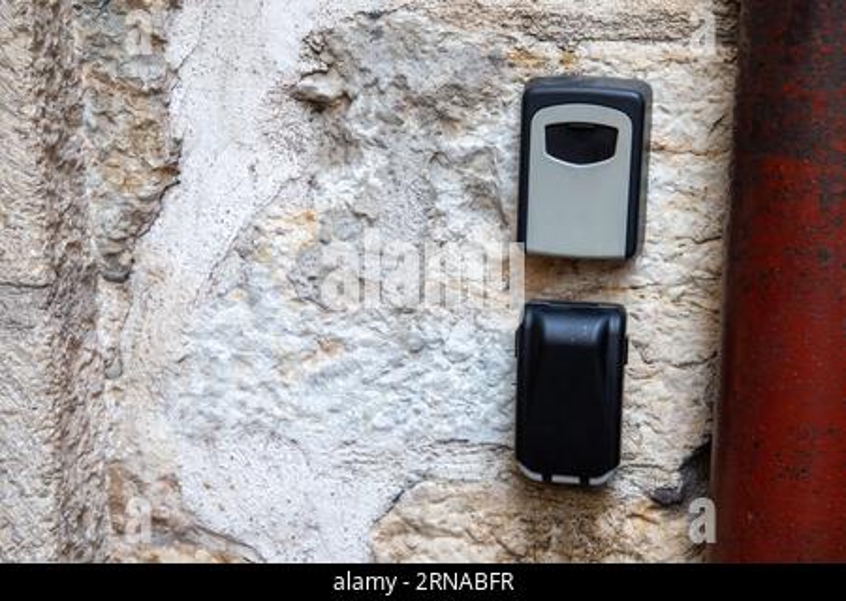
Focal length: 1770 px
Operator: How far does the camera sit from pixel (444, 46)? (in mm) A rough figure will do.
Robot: It's roughly 1190 mm from the lens.
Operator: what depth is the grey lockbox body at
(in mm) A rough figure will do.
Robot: Approximately 1145 mm.
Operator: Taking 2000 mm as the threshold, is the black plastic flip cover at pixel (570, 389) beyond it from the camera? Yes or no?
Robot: no
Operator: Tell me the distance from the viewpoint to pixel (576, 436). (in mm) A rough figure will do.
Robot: 1195 mm.
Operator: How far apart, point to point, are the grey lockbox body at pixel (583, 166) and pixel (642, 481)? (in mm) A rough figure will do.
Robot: Just about 234 mm.
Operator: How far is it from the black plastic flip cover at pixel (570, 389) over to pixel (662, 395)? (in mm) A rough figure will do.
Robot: Around 71 mm.
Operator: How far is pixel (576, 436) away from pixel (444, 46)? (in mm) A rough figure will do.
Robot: Estimated: 277 mm.
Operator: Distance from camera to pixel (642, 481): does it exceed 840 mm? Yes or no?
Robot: yes
